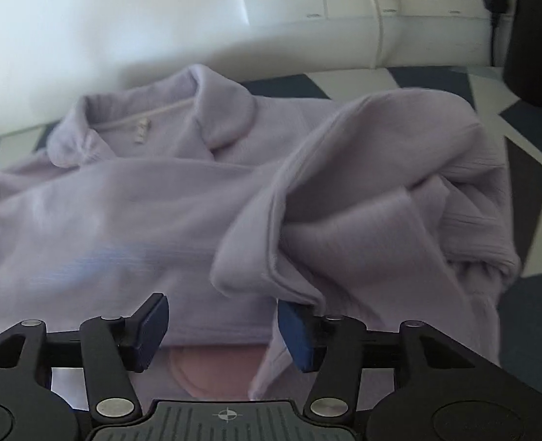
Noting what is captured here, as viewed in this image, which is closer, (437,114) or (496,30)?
(437,114)

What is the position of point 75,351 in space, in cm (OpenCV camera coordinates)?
(-4.8, 3.4, 7.8)

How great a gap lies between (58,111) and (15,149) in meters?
0.081

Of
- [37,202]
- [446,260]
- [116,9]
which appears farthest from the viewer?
[116,9]

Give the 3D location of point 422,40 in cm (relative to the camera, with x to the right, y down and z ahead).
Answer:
(18.9, -21.1, 37.4)

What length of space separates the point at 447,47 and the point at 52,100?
517mm

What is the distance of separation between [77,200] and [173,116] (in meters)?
0.151

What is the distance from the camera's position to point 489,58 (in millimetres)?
383

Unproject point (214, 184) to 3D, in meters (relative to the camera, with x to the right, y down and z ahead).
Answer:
(-0.041, -0.026, 0.266)

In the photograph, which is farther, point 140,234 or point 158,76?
point 158,76

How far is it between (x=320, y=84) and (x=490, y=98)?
0.665ft

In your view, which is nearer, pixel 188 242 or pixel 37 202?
pixel 188 242

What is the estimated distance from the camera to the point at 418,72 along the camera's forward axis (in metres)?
0.383

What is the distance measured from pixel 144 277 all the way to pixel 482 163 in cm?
23.8

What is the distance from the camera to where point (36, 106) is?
40.6 cm

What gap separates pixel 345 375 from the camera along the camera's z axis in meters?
0.069

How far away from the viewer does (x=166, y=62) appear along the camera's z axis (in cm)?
38.8

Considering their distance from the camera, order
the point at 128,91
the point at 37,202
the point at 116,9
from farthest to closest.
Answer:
1. the point at 128,91
2. the point at 116,9
3. the point at 37,202

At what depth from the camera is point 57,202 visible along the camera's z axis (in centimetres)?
26.6

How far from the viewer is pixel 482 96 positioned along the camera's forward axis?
0.349 metres

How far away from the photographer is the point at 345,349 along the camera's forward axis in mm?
80

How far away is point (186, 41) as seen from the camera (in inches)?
14.59

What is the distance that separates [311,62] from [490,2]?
241 mm
